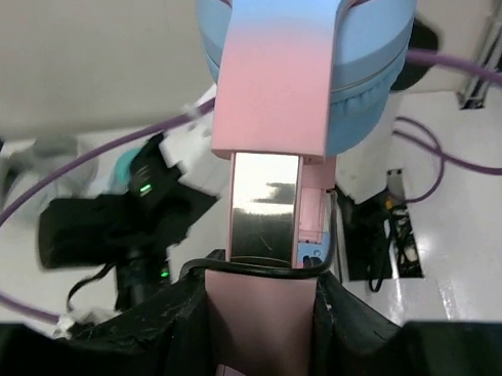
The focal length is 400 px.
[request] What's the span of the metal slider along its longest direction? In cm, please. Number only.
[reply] 2.7
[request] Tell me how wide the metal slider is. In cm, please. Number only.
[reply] 1.6
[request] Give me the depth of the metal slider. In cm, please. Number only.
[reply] 10.0
